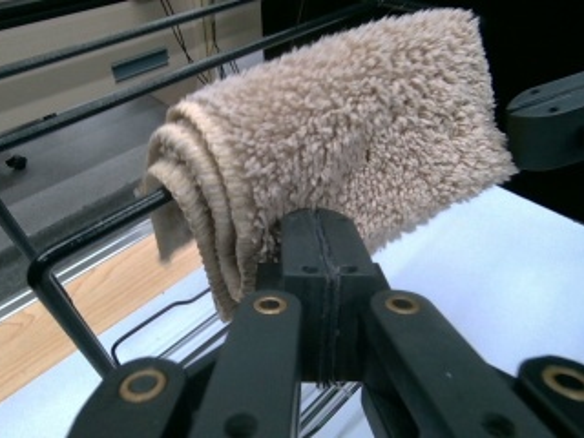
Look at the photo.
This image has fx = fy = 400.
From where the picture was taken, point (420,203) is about 6 inches away.
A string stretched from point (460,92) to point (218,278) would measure 4 inches.
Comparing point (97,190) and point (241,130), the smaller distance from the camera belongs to point (241,130).
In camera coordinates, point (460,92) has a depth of 6 inches.
